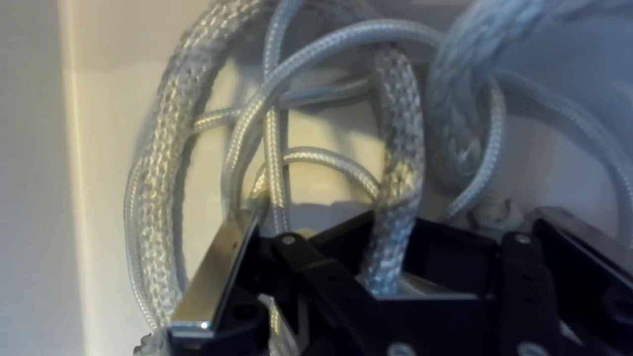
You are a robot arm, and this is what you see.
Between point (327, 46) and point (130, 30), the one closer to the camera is point (327, 46).
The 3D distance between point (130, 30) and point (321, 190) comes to 4.3 in.
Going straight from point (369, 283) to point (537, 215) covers 3.4 in.
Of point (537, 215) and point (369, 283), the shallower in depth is point (369, 283).
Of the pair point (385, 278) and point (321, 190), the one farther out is point (321, 190).
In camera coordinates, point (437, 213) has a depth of 6.0 in.
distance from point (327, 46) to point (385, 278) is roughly 3.5 in
